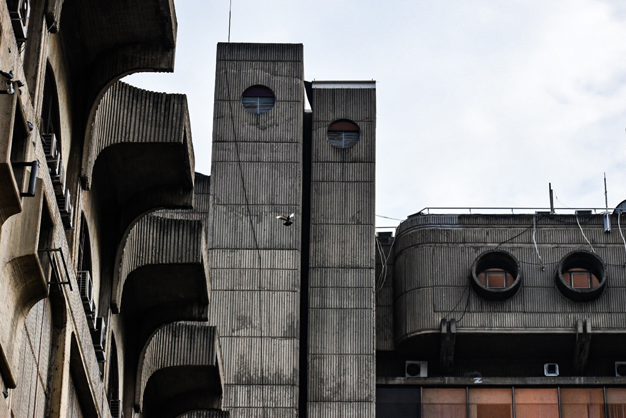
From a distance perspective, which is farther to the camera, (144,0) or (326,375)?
(326,375)

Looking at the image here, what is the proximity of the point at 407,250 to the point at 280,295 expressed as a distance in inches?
297

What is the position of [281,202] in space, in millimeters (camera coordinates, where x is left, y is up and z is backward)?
(1481, 323, -51469)

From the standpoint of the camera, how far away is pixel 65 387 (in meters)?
17.3

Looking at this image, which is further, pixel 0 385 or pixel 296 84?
pixel 296 84

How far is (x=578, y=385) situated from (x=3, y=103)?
144ft

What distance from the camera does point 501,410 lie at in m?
52.0

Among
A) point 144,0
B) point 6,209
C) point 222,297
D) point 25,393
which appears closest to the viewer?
point 6,209

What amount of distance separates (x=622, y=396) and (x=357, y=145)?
17364 millimetres

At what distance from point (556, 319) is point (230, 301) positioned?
15364 mm

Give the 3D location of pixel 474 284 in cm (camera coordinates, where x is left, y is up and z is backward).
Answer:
(-765, -355, -5197)

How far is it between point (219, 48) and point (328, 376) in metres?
16.9

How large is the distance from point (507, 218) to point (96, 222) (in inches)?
1332

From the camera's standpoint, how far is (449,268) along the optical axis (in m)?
52.7

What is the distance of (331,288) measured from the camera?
5141 cm

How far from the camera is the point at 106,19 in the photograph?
19.7m

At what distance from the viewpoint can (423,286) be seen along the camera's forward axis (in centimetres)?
5272

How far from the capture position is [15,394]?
573 inches

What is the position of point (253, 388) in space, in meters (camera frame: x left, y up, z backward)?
(2.65, -7.96, -48.69)

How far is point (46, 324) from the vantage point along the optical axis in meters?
16.5

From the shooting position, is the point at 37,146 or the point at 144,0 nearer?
the point at 37,146

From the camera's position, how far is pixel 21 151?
42.9ft

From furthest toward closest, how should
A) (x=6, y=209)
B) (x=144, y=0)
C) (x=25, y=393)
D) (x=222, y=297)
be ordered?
(x=222, y=297), (x=144, y=0), (x=25, y=393), (x=6, y=209)
